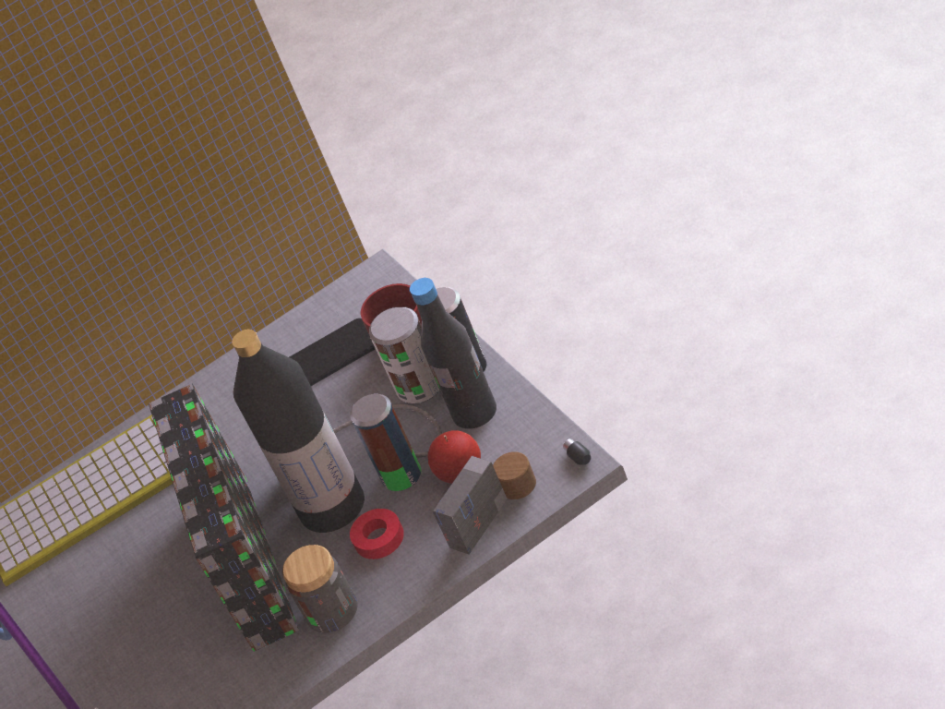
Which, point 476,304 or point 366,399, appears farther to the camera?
point 476,304

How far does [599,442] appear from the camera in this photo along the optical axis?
336.1cm

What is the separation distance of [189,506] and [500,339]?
1.377 m

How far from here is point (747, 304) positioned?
3.488 m

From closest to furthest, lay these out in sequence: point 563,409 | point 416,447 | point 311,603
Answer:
point 311,603 → point 416,447 → point 563,409

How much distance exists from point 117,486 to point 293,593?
0.409 m

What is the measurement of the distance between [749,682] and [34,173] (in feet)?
4.205

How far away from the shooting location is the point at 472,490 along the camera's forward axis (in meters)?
2.350

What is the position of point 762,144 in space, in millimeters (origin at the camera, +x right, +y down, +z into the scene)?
(556, -403, 3769)

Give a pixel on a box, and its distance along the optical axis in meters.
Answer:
[470, 505], 2.354 meters

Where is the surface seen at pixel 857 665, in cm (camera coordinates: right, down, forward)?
(57.1, 46.0, 291.2)

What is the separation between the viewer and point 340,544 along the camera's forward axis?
96.38 inches

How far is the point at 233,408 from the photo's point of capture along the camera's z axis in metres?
2.674

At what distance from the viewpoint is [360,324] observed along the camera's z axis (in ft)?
8.877

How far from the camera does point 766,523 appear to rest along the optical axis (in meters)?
3.140

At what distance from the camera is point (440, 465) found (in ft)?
7.958

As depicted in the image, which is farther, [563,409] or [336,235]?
[563,409]

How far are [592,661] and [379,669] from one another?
0.354 m
